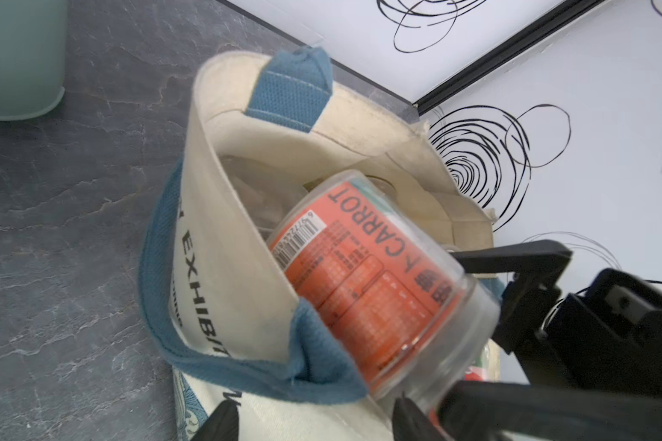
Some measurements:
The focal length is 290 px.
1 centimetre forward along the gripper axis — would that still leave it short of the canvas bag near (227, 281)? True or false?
true

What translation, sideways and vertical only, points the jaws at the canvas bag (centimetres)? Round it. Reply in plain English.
Roughly 3 centimetres left and 3 centimetres up.

